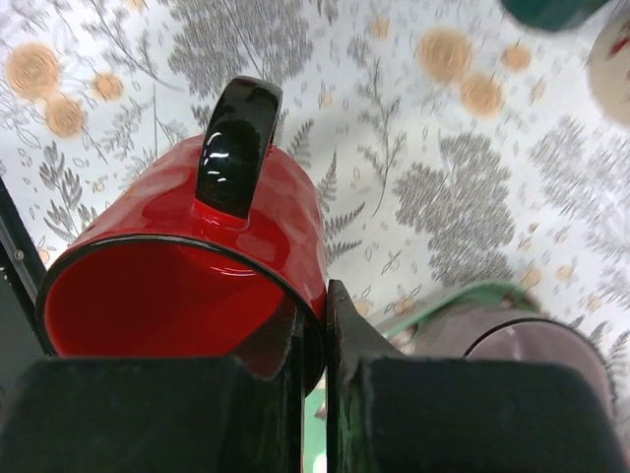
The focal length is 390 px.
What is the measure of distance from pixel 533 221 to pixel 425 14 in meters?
0.174

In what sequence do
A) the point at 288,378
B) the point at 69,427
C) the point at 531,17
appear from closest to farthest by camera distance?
the point at 69,427
the point at 288,378
the point at 531,17

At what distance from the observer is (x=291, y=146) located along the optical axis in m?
0.284

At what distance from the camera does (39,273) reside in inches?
11.14

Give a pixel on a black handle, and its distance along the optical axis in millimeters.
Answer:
(237, 147), 88 millimeters

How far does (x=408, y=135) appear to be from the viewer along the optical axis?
28.5 centimetres

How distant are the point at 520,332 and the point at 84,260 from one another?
0.198 meters

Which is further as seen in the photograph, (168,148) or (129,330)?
(168,148)

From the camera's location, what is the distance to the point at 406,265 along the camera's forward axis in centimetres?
28.6

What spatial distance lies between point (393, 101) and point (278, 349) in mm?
248

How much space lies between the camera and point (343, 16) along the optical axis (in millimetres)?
284

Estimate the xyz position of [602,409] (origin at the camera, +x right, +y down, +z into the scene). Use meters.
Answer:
(0.023, 0.014, 0.031)

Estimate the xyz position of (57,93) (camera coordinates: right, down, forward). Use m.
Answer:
(-0.192, -0.109, 0.281)

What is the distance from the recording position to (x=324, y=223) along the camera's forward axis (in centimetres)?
28.4

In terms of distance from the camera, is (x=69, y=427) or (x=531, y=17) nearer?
(x=69, y=427)

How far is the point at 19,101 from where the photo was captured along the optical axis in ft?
0.920

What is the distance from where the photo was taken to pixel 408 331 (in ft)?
0.923

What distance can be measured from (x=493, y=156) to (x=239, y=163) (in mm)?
251
